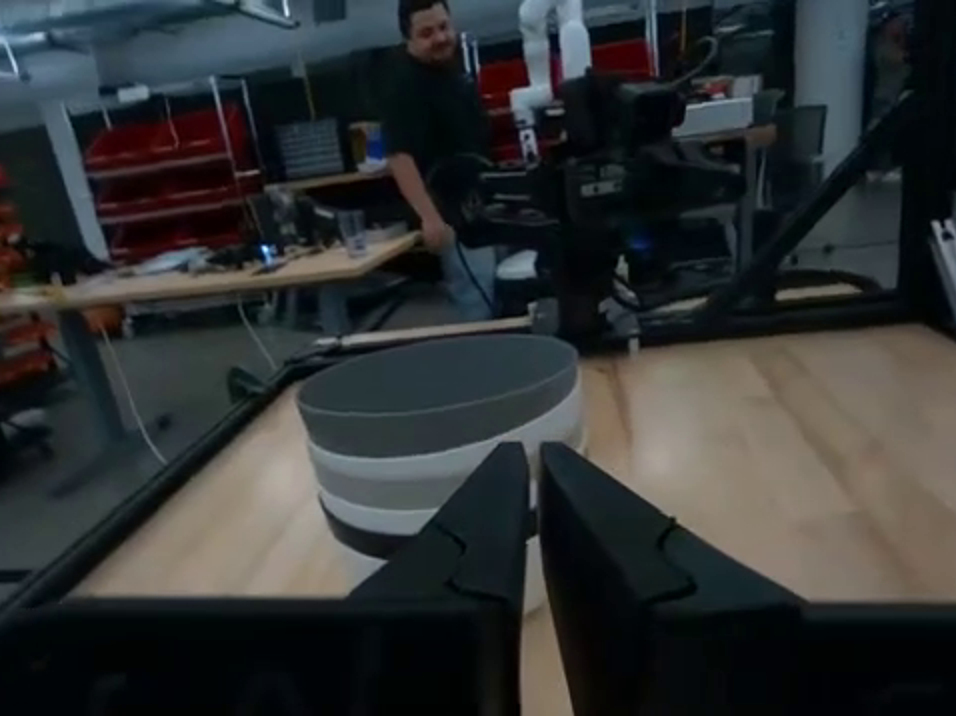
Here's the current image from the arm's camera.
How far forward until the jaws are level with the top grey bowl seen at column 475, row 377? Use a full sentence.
The gripper's remaining advance to be level with the top grey bowl seen at column 475, row 377 is 29.4 centimeters.
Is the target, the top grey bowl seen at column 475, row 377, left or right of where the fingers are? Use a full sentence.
Relative to the gripper, the top grey bowl seen at column 475, row 377 is on the left.
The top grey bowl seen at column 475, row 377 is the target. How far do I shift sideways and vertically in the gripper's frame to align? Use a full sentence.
Aligning the claw with the top grey bowl seen at column 475, row 377 in gripper coordinates takes 1.6 centimeters to the left and 9.4 centimeters down.
